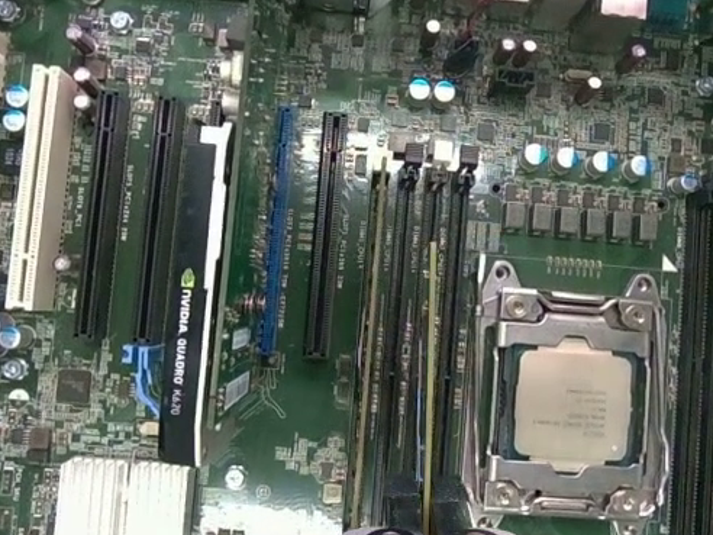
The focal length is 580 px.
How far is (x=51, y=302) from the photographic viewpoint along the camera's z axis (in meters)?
0.212

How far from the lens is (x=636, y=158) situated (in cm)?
21.2

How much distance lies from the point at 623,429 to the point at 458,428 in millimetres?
61

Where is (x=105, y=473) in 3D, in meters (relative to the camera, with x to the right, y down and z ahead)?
(-0.088, 0.072, 0.203)

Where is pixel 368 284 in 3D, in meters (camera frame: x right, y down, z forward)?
(0.005, 0.007, 0.214)

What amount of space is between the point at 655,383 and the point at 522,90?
12.3 centimetres

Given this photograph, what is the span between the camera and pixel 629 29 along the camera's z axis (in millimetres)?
204

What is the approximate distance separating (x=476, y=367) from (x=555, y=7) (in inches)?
5.34

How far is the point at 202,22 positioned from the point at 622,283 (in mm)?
191

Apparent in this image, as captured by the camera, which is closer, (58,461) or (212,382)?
(212,382)

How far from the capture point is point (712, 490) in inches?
8.26

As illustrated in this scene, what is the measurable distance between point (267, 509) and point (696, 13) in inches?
10.04

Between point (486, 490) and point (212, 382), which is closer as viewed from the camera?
point (212, 382)

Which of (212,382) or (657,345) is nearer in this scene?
(212,382)

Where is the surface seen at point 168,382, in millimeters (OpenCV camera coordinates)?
(-47, 29, 145)

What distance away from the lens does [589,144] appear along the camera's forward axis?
0.222 meters

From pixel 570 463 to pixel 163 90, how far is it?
0.680 feet

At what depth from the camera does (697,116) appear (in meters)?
0.223

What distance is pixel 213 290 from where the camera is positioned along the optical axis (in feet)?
0.483

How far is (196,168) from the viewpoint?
0.149 m

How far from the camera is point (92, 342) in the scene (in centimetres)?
21.4
